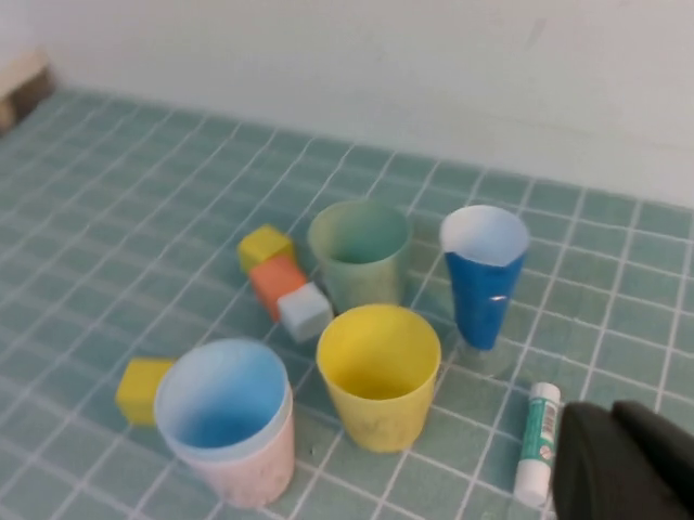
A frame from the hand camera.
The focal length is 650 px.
camera range to the pink cup @ <258, 468> ... 38.8 centimeters
sensor-to-point at <304, 197> distance ... 67.5 centimeters
lens-to-point at <566, 213> distance ... 62.1 centimeters
